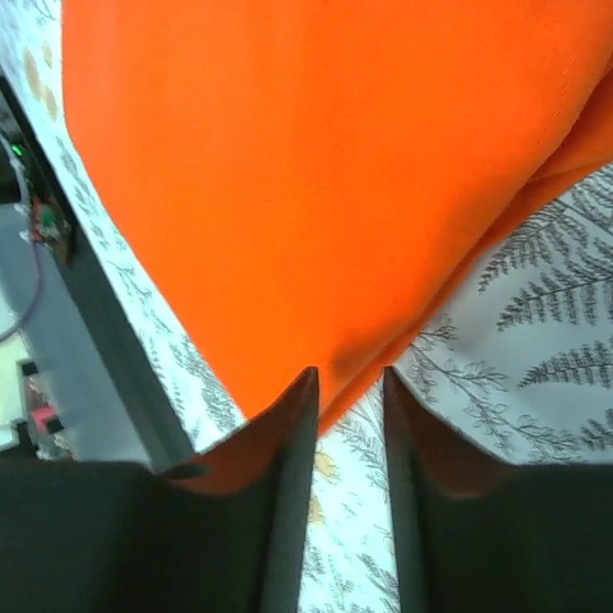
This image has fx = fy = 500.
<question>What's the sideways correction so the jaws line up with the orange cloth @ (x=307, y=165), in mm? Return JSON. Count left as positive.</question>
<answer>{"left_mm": 14}</answer>
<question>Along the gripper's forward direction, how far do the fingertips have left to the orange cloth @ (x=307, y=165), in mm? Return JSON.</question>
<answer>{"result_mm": 57}</answer>
